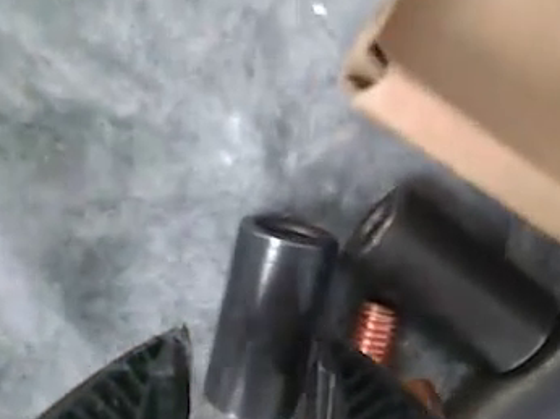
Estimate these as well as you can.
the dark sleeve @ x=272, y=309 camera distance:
12.3 centimeters
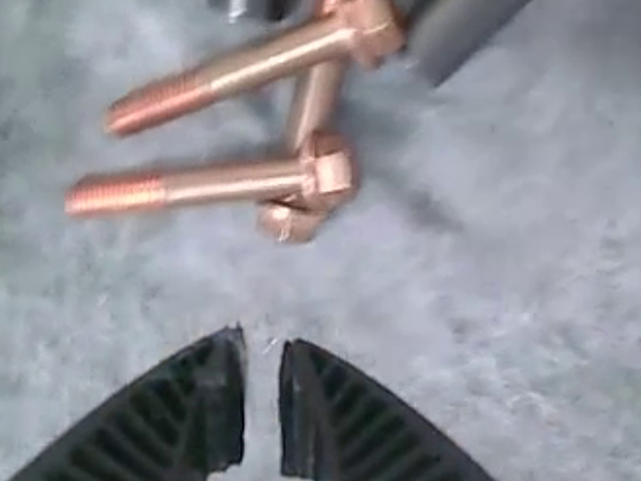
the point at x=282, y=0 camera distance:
19.9 centimeters
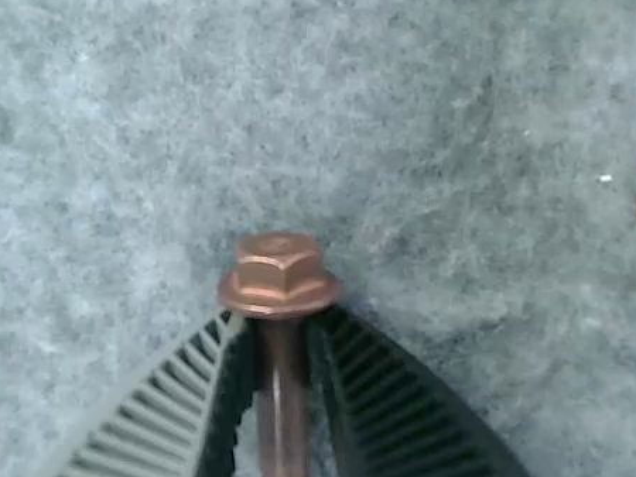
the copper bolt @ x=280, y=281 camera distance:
10.6 centimeters
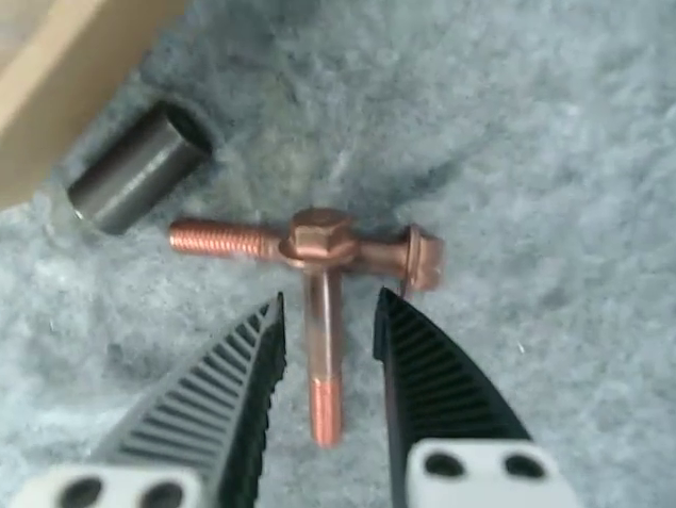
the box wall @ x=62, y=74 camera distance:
9.1 centimeters
